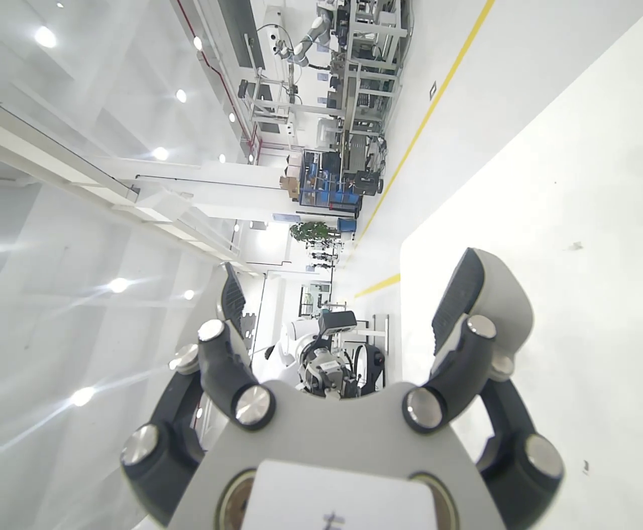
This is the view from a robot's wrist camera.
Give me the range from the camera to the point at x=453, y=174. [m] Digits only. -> 1.76
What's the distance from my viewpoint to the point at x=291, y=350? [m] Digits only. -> 0.50
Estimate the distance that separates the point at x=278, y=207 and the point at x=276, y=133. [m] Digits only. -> 2.45
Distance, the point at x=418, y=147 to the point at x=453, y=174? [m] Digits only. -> 0.92
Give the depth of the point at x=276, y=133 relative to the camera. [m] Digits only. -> 6.45
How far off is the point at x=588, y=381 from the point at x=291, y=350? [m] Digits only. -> 0.46
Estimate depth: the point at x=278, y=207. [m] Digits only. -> 5.65
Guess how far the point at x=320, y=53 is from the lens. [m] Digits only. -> 3.41
